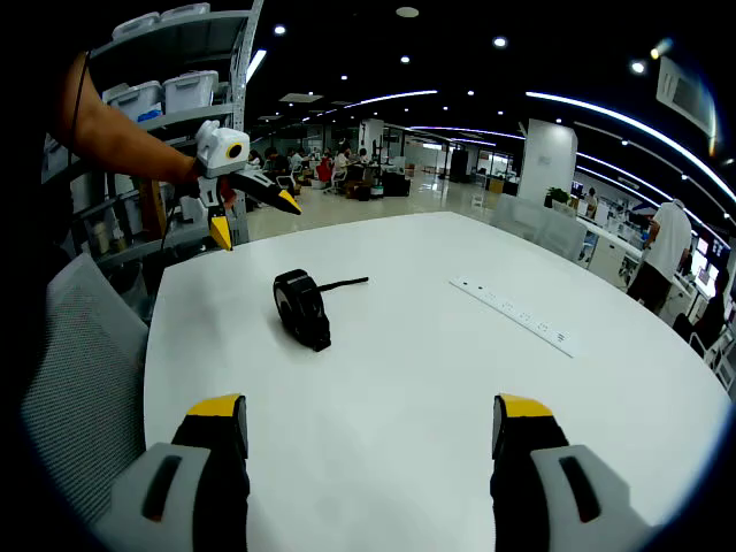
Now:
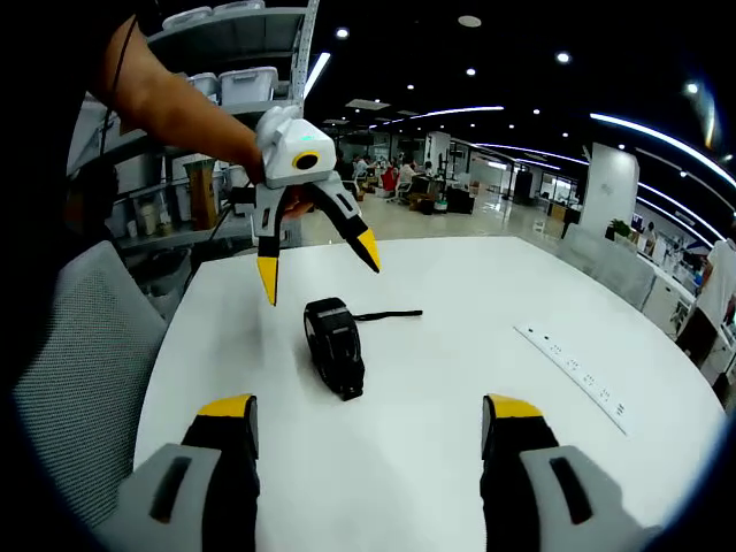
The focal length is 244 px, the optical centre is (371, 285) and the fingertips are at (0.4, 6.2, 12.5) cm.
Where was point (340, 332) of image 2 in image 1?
[307, 292]
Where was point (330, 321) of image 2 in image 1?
[298, 285]
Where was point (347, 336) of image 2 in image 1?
[313, 294]
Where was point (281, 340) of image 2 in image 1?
[254, 317]
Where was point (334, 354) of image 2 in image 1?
[304, 311]
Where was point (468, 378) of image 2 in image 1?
[422, 331]
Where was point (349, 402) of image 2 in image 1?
[320, 353]
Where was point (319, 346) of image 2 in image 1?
[290, 309]
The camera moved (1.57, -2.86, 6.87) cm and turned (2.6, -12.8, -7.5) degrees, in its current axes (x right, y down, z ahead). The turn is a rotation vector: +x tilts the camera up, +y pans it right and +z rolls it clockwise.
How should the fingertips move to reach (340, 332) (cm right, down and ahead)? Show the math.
In image 1: (307, 292)
Lens distortion: small
Corrected for the turn = (307, 292) rotated by (-2.6, 12.8, 7.5) degrees = (362, 298)
Parallax in y = 298 - 332 = -34 px
Pixels from centre = 298 - 285 = 13 px
Depth = (focal length × move down - pixels from centre × move ahead) / parallax = (244 × (-2.86) - 13 × 6.87) / (-34) = (-697.84 - 89.31) / (-34) = -787.15 / (-34) = 23.2 cm
Right of the camera ≈ -2.9 cm
Down from the camera ≈ 4.6 cm
Offset = (right, down, depth) - fingertips = (-2.9, 4.6, 23.2) - (0.4, 6.2, 12.5) = (-3.3, -1.6, 10.7) cm
Would closing now pinch that exact spot? no
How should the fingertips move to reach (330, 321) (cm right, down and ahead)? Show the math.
In image 1: (298, 285)
Lens distortion: small
Corrected for the turn = (298, 285) rotated by (-2.6, 12.8, 7.5) degrees = (354, 290)
Parallax in y = 290 - 321 = -31 px
Pixels from centre = 290 - 285 = 5 px
Depth = (focal length × move down - pixels from centre × move ahead) / parallax = (244 × (-2.86) - 5 × 6.87) / (-31) = (-697.84 - 34.35) / (-31) = -732.19 / (-31) = 23.6 cm
Right of the camera = (x - centre x) × depth / focal length = (330 - 371) × 23.6 / 244 = -4.0 cm
Down from the camera = (y - centre y) × depth / focal length = (321 - 285) × 23.6 / 244 = 3.5 cm
Offset = (right, down, depth) - fingertips = (-4.0, 3.5, 23.6) - (0.4, 6.2, 12.5) = (-4.4, -2.7, 11.1) cm
Would closing now pinch that exact spot? no
